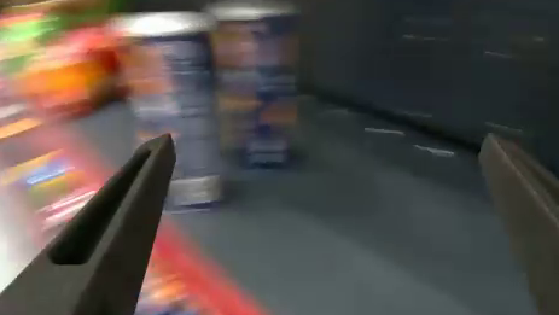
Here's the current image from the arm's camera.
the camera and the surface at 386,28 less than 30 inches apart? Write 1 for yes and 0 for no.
1
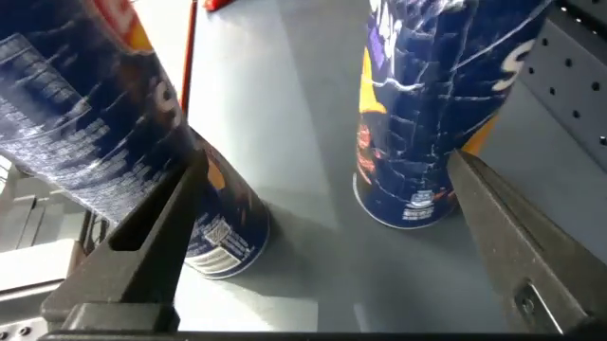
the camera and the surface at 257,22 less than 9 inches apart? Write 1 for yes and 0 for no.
0
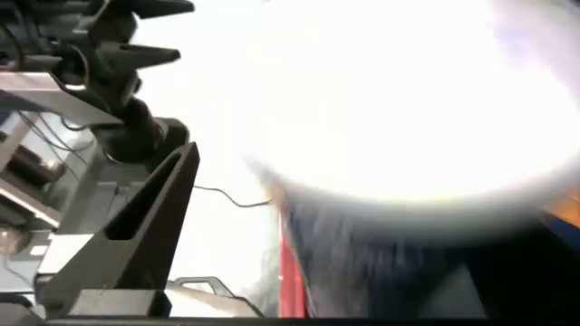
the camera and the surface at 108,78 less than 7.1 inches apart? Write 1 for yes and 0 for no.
0
